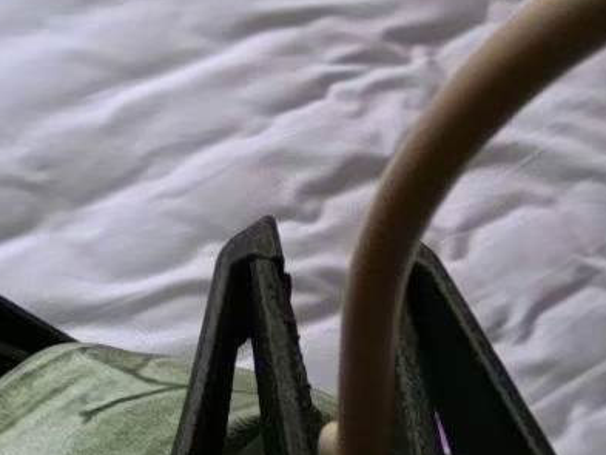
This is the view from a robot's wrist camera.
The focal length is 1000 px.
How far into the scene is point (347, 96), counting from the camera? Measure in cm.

Depth: 63.4 centimeters.

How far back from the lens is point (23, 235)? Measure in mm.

That's 566 millimeters.

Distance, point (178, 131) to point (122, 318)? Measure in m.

0.127 meters

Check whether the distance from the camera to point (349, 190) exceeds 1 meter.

No.

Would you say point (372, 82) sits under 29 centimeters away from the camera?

No.

